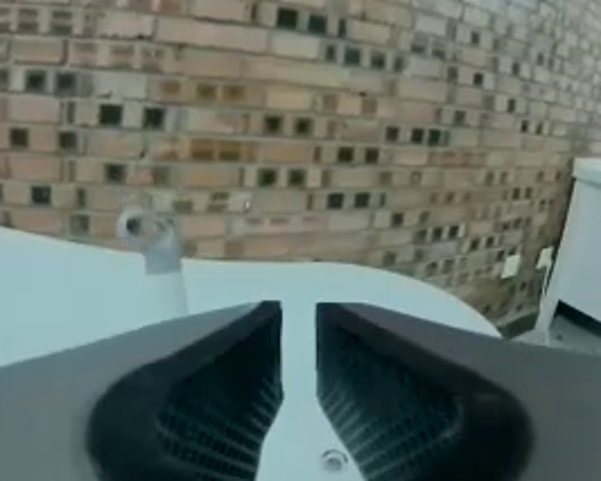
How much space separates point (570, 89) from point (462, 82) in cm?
63.3

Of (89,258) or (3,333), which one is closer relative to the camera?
(3,333)

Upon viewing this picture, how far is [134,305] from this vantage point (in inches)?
26.85

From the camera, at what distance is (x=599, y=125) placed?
3.933 feet

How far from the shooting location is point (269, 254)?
85.7cm

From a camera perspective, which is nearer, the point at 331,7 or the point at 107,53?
the point at 107,53

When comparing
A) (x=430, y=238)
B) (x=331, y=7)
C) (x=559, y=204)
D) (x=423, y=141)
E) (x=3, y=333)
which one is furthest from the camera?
(x=559, y=204)

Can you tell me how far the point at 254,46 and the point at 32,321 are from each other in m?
0.709

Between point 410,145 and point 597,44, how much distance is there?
3.677ft

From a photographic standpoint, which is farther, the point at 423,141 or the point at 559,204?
the point at 559,204

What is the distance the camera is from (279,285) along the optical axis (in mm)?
822

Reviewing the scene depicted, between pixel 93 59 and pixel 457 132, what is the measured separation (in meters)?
0.948

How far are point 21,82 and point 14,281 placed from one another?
1.298ft

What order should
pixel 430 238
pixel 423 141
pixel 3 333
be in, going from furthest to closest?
1. pixel 430 238
2. pixel 423 141
3. pixel 3 333

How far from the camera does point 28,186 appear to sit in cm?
60.0

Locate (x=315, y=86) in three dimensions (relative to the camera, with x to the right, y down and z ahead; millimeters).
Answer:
(35, -342, 711)

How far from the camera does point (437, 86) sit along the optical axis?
82.0 centimetres

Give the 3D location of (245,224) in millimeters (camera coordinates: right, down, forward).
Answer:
(-128, -34, 800)

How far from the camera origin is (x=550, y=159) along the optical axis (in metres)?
1.123

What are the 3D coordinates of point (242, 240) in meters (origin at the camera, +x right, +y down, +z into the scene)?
(-0.136, 0.003, 0.817)

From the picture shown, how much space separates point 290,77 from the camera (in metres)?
0.682

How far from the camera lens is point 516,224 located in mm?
1178

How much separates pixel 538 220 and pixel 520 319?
1.634 ft
